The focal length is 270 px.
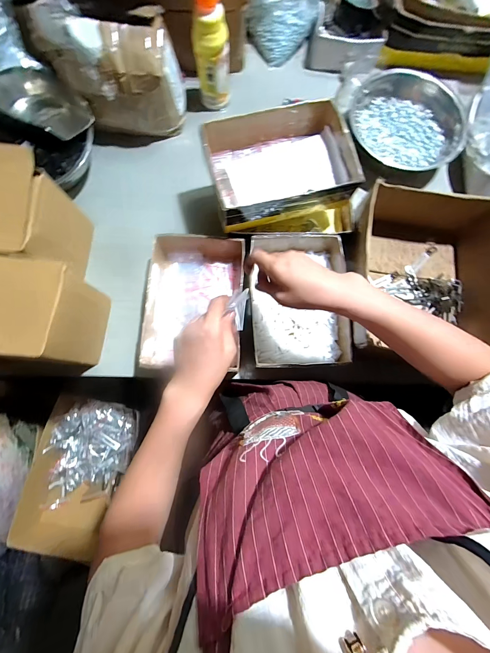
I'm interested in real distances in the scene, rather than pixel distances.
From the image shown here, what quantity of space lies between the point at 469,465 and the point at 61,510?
34.57 inches

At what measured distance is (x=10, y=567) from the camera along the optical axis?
2.204 feet

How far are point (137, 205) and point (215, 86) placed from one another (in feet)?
1.00

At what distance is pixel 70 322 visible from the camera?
42.5cm

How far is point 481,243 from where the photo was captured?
1.670ft

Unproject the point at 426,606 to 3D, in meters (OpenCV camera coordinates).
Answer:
(0.097, 0.150, 0.144)

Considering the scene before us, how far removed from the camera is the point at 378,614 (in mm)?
155

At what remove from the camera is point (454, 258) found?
583 millimetres

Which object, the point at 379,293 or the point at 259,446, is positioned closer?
the point at 259,446

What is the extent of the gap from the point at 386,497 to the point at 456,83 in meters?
0.97

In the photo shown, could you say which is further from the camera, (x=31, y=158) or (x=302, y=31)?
(x=302, y=31)

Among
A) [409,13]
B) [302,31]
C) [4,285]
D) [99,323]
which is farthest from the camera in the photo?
[302,31]

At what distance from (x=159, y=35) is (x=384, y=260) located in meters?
0.59

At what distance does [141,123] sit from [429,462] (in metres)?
0.76

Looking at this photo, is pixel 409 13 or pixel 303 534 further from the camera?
pixel 409 13

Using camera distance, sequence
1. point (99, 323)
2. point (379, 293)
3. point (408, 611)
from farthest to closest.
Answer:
point (99, 323) > point (379, 293) > point (408, 611)

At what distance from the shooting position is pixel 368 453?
0.23m

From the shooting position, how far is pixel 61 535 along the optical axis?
2.200 feet

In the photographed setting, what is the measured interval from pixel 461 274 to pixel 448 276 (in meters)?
0.02

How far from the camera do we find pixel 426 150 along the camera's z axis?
61.0 cm

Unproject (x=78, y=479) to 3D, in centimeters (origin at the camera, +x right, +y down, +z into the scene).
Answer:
(-44.4, 40.9, 72.1)

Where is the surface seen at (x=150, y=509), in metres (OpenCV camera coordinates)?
(-0.111, 0.214, 0.316)

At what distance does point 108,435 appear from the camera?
2.309 ft
